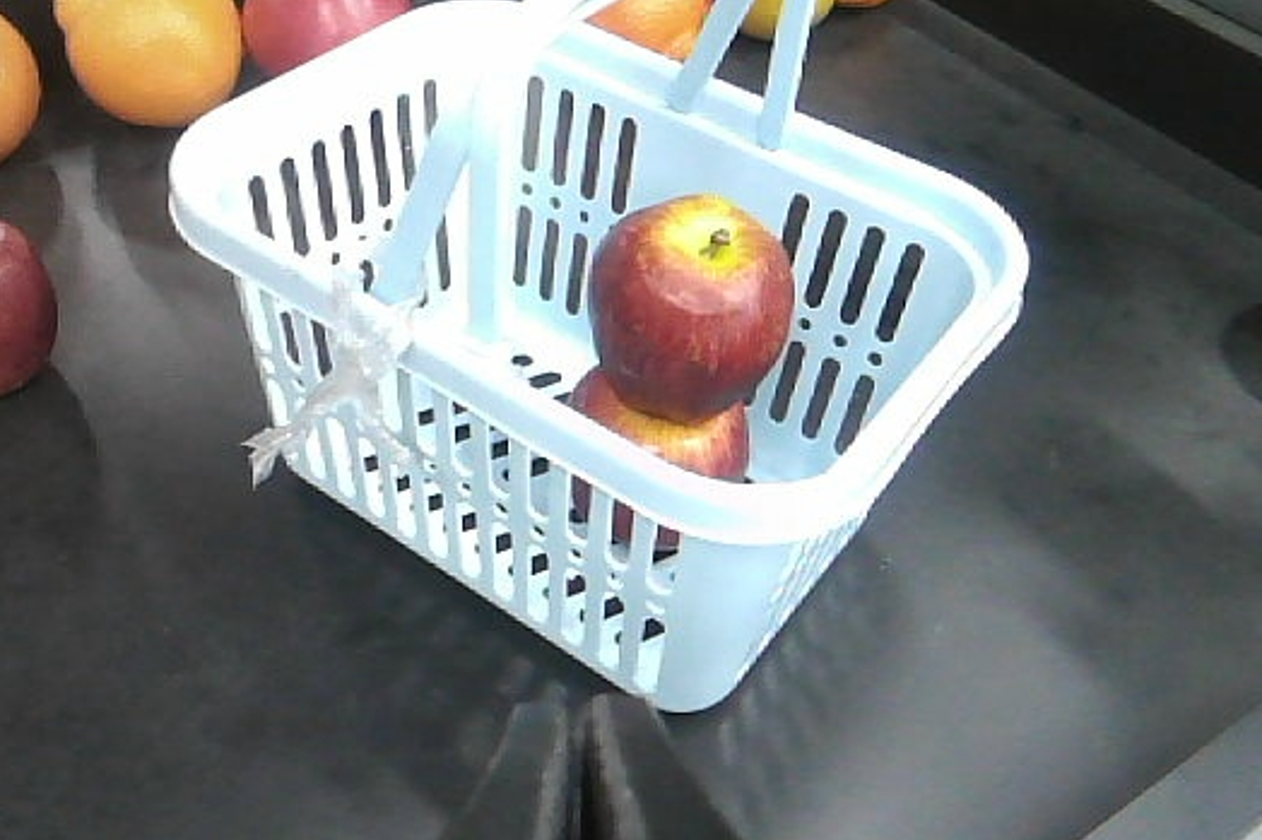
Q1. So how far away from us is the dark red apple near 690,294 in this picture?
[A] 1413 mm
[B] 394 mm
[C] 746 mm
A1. B

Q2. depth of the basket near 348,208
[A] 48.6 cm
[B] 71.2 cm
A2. A

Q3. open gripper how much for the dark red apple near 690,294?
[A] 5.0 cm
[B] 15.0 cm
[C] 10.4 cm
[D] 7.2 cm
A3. D

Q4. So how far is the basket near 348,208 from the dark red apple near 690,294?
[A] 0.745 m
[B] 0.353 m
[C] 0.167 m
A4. C

